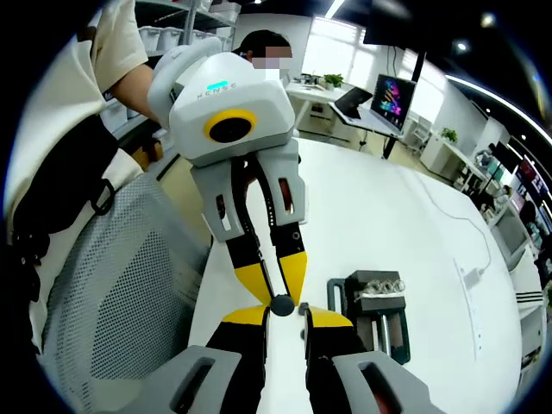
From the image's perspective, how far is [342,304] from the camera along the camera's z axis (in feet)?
0.76

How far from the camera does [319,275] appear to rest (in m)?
0.26

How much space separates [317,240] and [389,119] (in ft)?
2.26

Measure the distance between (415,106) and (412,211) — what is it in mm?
4651

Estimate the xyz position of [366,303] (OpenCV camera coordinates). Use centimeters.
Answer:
(10.3, 10.4, 19.5)

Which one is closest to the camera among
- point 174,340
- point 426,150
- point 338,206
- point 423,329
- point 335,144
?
point 174,340

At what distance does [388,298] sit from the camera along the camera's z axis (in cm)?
19.9

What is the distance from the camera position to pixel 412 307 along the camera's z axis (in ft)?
0.77

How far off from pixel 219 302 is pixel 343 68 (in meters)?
4.60

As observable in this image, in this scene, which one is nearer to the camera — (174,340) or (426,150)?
(174,340)

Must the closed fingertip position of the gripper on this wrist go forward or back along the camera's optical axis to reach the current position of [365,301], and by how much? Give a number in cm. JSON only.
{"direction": "forward", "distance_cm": 7.1}

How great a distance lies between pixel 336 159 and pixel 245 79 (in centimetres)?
51.0

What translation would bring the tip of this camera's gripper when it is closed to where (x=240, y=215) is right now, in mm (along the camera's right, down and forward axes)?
(-36, -65, 6)

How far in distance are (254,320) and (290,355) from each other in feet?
0.49

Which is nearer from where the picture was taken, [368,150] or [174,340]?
[174,340]

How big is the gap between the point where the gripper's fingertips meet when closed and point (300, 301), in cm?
11.9

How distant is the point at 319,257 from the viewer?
285 mm

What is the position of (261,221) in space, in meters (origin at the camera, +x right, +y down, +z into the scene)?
(-0.040, 0.003, 0.317)

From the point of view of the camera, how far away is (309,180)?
1.381ft

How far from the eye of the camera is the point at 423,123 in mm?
2776

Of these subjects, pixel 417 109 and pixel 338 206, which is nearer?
pixel 338 206

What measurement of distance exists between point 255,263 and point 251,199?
237 millimetres

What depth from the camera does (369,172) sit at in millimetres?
507

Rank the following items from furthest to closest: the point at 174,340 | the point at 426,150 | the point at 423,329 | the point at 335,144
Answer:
the point at 426,150 → the point at 335,144 → the point at 423,329 → the point at 174,340

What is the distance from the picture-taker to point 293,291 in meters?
0.13

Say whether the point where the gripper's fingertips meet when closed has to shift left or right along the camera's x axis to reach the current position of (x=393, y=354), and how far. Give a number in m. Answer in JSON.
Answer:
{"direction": "right", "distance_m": 0.142}

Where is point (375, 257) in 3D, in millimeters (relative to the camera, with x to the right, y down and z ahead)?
(166, 69, 300)
